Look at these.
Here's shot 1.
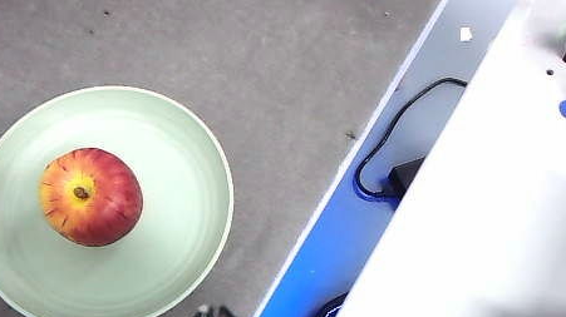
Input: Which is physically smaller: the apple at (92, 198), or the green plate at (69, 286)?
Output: the apple
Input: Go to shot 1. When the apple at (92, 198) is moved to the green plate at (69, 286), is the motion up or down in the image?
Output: down
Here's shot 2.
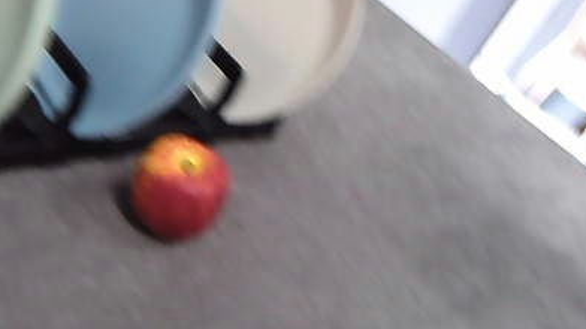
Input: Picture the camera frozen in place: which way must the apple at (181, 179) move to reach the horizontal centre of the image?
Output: right
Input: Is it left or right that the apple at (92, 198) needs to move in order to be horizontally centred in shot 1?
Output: right
